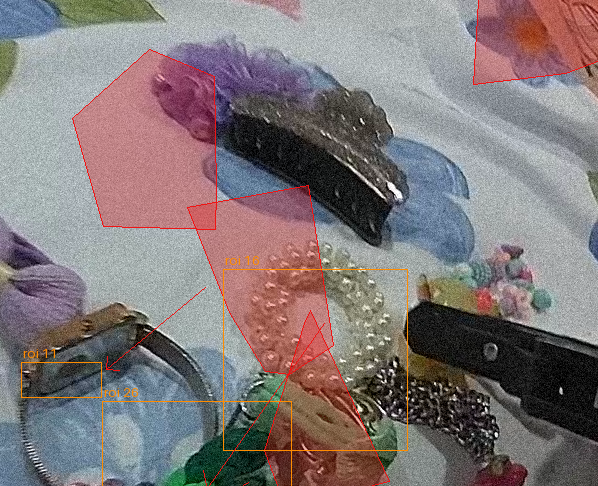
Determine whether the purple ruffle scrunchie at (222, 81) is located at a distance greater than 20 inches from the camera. no
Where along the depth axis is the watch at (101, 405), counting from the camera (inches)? approximately 6.0 inches
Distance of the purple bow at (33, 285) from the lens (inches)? approximately 5.9 inches
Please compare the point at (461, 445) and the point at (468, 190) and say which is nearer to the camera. the point at (461, 445)
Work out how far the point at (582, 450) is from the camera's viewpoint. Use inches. approximately 8.5 inches
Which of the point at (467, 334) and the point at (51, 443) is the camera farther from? the point at (467, 334)
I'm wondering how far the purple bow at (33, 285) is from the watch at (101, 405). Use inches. approximately 1.6 inches
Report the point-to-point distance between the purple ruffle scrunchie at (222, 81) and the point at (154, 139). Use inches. approximately 1.9 inches
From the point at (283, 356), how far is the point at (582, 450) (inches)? approximately 5.6 inches
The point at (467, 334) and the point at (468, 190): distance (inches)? approximately 7.4 inches
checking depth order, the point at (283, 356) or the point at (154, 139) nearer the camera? the point at (283, 356)
